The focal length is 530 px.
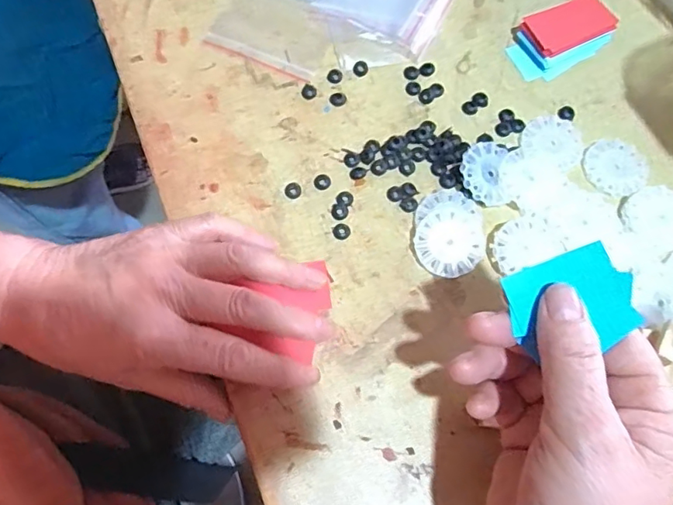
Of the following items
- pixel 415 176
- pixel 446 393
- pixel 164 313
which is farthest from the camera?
pixel 415 176

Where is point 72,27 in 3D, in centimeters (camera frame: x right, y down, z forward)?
(-24.6, -21.0, 49.0)

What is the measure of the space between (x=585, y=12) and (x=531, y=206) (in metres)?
0.158

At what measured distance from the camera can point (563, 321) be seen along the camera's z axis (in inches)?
7.89

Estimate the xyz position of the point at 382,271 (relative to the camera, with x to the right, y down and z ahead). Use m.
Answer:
(0.027, 0.011, 0.308)

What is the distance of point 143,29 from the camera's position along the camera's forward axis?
0.358 metres

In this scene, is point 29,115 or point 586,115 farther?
point 29,115

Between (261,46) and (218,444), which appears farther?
(218,444)

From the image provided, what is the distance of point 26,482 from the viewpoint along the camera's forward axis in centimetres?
27.1

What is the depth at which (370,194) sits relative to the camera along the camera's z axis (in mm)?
325

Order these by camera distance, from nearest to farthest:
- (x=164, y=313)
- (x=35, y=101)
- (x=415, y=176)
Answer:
(x=164, y=313) < (x=415, y=176) < (x=35, y=101)

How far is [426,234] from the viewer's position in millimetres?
308

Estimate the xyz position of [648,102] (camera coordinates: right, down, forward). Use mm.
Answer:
(216, -104, 364)

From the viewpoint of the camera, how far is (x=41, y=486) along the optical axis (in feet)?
0.925

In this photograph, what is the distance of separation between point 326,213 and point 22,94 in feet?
0.993

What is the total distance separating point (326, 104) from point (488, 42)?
13.0cm

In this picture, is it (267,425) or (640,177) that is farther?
(640,177)

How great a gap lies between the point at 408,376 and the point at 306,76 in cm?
20.8

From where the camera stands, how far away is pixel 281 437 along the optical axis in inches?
10.67

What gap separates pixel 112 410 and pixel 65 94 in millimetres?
295

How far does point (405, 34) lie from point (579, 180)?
0.498 ft

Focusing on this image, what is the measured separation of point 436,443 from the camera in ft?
0.908

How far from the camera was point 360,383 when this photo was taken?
285mm
